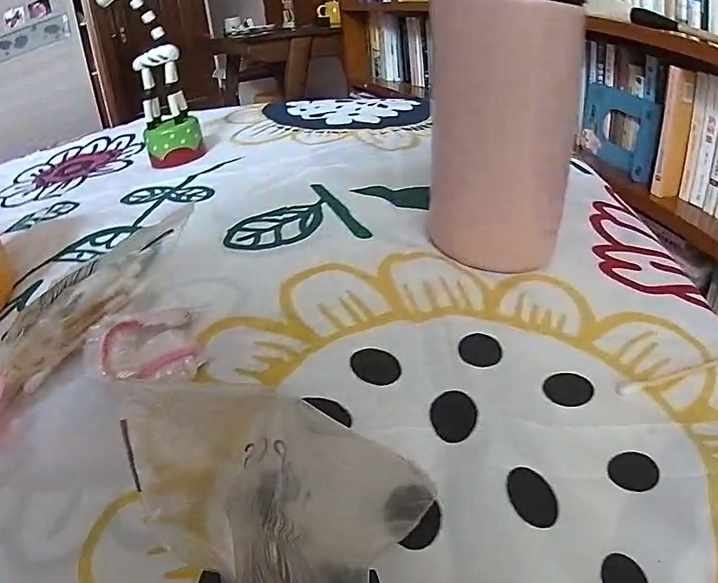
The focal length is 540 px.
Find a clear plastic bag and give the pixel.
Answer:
(282, 521)

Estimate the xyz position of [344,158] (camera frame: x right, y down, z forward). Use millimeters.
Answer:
(-8, -96, 374)

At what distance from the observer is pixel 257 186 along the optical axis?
335 millimetres

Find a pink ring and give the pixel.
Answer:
(147, 352)

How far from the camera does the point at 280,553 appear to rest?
0.100 metres

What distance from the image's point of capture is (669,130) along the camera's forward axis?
675mm

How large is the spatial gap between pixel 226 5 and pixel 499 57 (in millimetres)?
4572

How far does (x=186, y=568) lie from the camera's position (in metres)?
0.121

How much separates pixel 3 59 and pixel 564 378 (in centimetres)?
373.5

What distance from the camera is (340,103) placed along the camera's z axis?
1.649 feet

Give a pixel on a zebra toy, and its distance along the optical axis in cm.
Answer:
[160, 88], 37.9 cm

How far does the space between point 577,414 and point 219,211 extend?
0.225m

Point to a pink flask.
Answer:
(503, 96)

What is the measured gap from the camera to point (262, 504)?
0.105 meters

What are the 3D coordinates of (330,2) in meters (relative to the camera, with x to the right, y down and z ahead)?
(-0.072, -1.209, 1.970)

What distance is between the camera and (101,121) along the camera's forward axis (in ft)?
10.319

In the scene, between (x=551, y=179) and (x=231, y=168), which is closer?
(x=551, y=179)

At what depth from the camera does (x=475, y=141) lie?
0.217m

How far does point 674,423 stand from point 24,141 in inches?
147.78

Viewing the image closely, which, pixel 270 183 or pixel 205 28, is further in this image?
pixel 205 28

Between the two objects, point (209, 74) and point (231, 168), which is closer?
point (231, 168)
